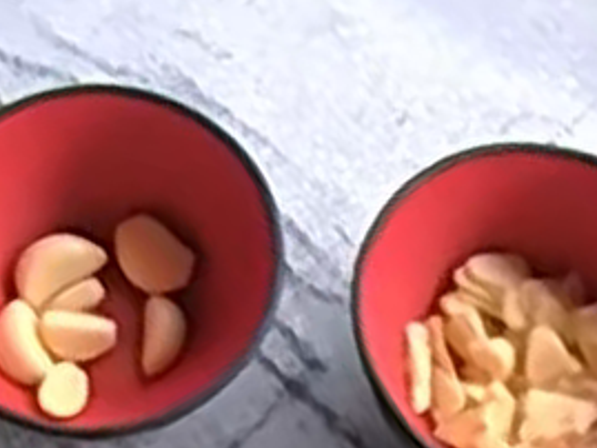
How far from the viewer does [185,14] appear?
0.555 m

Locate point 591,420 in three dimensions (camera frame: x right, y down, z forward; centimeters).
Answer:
(8.7, 5.9, 48.6)

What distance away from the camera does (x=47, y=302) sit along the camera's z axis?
0.493 m

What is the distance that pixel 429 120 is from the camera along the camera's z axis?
0.546 metres

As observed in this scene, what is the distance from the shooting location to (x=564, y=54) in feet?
1.825

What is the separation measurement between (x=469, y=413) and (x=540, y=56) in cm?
13.9

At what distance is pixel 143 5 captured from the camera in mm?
555

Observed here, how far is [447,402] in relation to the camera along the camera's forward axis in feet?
1.606

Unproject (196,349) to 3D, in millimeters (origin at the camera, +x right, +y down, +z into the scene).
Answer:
(-33, 40, 497)

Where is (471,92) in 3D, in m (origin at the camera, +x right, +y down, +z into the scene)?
(0.060, -0.046, 0.552)

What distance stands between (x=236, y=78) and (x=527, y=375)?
0.144m

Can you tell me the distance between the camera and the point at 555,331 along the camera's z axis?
49.7 centimetres

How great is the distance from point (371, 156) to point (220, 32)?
71mm

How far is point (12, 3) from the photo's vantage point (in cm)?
54.8

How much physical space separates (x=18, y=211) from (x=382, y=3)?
16.4cm

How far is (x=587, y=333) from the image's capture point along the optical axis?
495mm
